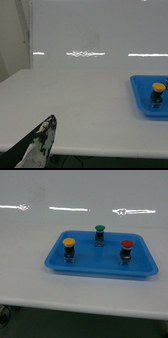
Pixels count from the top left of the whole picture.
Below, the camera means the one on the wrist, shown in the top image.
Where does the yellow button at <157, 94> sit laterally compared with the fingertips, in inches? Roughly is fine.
right: 6 in
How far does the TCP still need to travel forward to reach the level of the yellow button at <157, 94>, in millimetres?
287 mm
